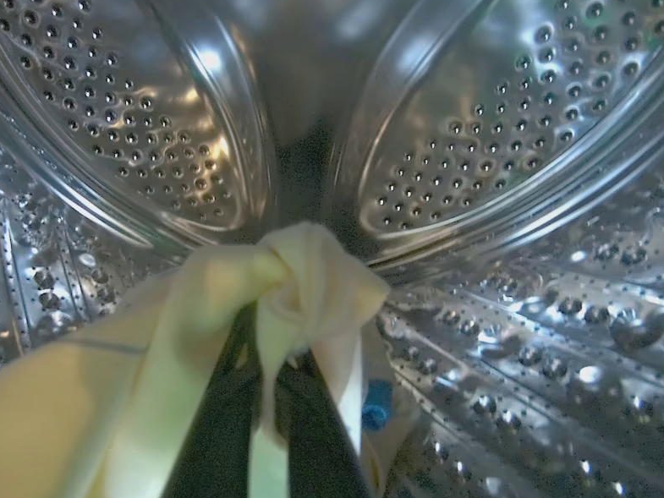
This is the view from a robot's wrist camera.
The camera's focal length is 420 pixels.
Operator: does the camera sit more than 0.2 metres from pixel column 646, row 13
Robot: yes
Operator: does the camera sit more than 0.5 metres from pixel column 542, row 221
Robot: no
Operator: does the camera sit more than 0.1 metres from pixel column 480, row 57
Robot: yes
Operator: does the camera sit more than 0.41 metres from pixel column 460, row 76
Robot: no
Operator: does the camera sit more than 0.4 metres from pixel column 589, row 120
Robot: no
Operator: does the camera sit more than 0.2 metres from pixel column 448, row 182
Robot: yes
